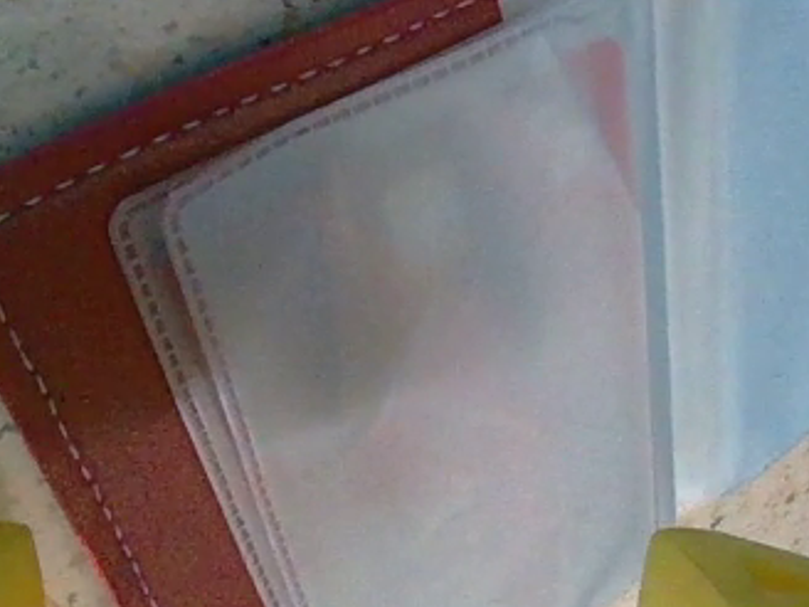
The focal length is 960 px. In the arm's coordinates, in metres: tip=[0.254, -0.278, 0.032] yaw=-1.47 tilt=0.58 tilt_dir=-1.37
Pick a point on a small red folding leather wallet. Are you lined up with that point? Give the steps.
Small red folding leather wallet: at (366, 334)
Going straight down, the gripper lands at: (274, 503)
Gap right in the picture ≈ 0.011 m
Gap up in the picture ≈ 0.018 m
Picture right, in the arm's axes = (cos(yaw), sin(yaw)) = (cos(-1.47), sin(-1.47)) = (0.101, -0.995)
Picture up, in the arm's axes = (-sin(yaw), cos(yaw)) = (0.995, 0.101)
Move = gap right × picture right + gap up × picture up = 0.011 × (0.101, -0.995) + 0.018 × (0.995, 0.101) = (0.019, -0.009) m
New position = tip + move = (0.254, -0.278) + (0.019, -0.009) = (0.273, -0.287) m
Length of the move = √(0.019² + (-0.009)²) = 0.021 m
Lined up (within 0.02 m)? 0.021 ≥ 0.02, so no
